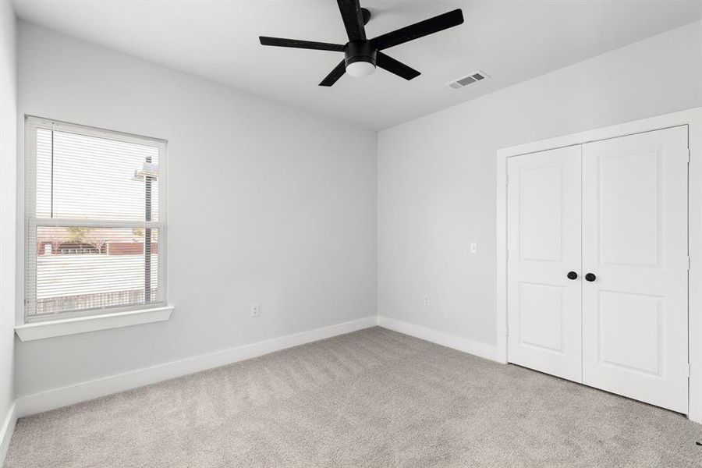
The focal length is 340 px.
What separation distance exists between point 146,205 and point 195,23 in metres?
1.51

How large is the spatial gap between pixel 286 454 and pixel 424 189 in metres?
3.11

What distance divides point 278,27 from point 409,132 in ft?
7.50

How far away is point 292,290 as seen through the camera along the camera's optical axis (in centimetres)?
387

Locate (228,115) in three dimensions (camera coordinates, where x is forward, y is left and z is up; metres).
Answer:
(3.36, 1.21, 1.17)

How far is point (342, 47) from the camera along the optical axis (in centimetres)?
213

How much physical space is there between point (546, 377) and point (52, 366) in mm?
3959

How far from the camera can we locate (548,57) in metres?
2.80

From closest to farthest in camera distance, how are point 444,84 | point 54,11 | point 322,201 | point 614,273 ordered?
point 54,11 < point 614,273 < point 444,84 < point 322,201

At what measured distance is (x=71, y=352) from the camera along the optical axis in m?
2.55

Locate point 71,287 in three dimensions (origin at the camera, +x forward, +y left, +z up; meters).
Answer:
(2.59, 2.12, -0.41)

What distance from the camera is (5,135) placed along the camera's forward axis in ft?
6.56

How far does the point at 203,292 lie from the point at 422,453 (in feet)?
7.52

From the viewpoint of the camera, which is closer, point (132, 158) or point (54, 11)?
point (54, 11)

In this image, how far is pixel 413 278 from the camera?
429cm

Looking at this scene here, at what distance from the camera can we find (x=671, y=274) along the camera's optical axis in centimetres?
245

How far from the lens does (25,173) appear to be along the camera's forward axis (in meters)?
2.40

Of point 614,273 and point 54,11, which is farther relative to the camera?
point 614,273

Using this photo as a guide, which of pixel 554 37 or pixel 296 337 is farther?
pixel 296 337

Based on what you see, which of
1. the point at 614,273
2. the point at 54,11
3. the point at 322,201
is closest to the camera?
the point at 54,11

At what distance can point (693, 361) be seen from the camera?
2.36 m

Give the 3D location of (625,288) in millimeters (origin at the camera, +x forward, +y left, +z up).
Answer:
(2652, -2137, -427)

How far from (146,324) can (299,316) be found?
1.55 m
